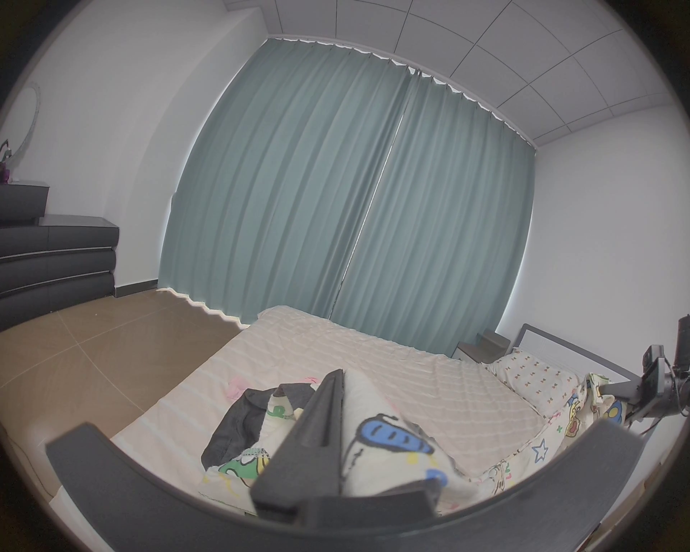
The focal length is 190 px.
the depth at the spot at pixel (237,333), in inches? 54 in
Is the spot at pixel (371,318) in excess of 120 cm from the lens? yes
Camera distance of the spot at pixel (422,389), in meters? 0.72 m
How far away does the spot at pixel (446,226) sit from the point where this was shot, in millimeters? 1405 mm
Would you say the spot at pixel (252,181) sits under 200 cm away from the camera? yes
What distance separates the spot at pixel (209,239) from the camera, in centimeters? 137 cm
